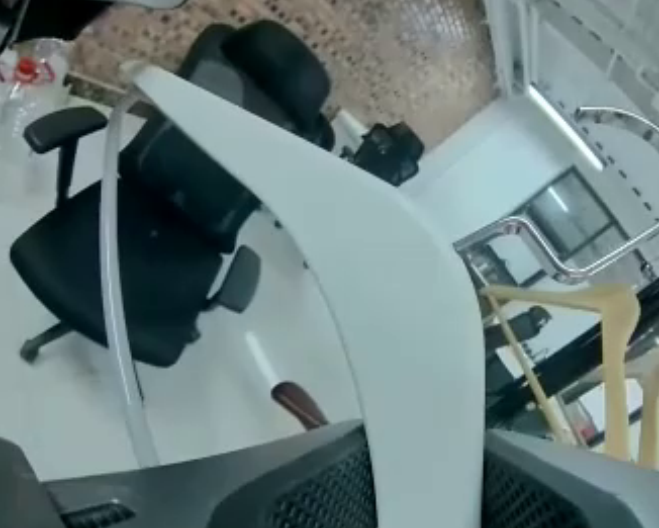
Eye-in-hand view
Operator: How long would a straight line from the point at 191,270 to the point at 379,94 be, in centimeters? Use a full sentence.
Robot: The actual distance between the point at 191,270 and the point at 379,94 is close to 393 cm.
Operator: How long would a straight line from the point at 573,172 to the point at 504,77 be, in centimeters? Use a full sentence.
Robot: The actual distance between the point at 573,172 and the point at 504,77 is close to 237 cm.
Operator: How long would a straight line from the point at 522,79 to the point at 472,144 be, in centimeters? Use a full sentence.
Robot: The actual distance between the point at 522,79 and the point at 472,144 is close to 168 cm.
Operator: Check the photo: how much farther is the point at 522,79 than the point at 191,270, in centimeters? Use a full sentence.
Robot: Compared with the point at 191,270, the point at 522,79 is farther from the lens by 330 cm.
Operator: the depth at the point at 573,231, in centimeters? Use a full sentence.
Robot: From where the picture was taken, the point at 573,231 is about 490 cm away.
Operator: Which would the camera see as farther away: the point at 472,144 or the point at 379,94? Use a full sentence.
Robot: Looking at the point at 472,144 and the point at 379,94, the one further back is the point at 472,144.
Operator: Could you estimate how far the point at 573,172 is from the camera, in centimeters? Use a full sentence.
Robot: The point at 573,172 lies at roughly 483 cm from the camera.
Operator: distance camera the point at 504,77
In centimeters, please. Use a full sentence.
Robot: Along the camera's viewing axis, the point at 504,77 is 465 cm out.
